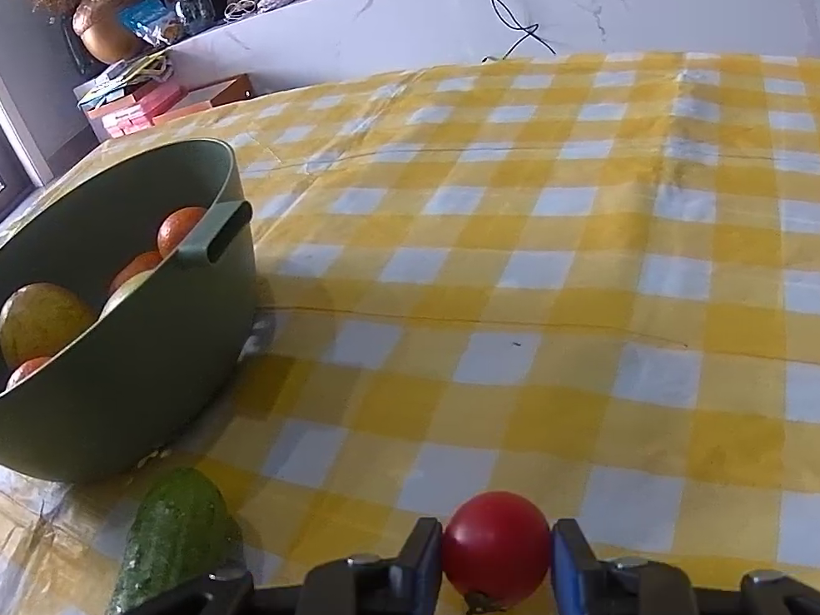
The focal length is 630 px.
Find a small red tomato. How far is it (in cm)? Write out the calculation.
Location: (496, 540)
Edge pixels: (448, 579), (546, 519)
Span in pixels = sqrt((546 - 448)^2 + (579 - 519)^2) = 115 px
Real span: about 2.6 cm
Depth = focal length * real span / span in pixels = 630 * 2.6 / 115 = 14.2 cm
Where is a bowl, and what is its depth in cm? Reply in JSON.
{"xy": [131, 383], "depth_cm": 20.0}
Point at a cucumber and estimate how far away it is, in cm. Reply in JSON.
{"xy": [181, 533], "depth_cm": 17.5}
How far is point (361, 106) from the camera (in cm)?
46.1
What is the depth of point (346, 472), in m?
0.220
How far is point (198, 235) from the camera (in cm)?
19.8
